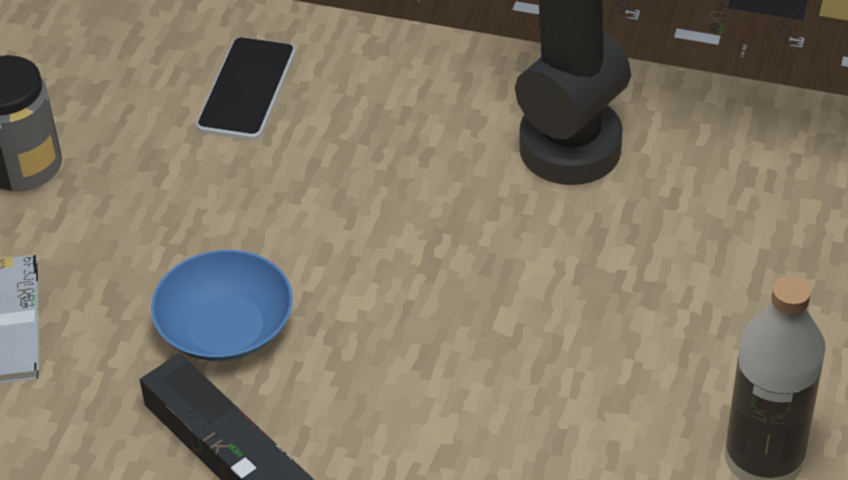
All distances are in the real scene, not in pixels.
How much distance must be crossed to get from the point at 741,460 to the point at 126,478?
0.53m

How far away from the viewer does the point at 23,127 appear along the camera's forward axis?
1.93 meters

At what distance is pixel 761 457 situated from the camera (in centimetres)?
169.9

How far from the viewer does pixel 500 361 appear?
6.008 ft

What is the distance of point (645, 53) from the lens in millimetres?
3201

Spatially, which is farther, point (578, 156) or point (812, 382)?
point (578, 156)

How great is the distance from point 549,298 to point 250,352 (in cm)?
28.8

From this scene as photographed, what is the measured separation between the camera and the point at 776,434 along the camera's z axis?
1.67 m

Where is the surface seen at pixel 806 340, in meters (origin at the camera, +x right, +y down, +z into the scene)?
(0.307, 0.081, 1.609)

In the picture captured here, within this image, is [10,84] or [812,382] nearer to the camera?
[812,382]

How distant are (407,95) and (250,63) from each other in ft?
0.56

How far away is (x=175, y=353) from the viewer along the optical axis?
6.061 ft

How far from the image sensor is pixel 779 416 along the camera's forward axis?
1655 millimetres

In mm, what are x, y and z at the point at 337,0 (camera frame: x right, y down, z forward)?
(-142, -394, 3308)

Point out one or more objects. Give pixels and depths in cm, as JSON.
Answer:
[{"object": "bowl", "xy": [222, 304], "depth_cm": 188.1}]

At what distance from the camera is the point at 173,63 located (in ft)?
6.95

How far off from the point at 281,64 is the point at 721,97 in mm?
457

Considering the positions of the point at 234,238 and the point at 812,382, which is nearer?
the point at 812,382
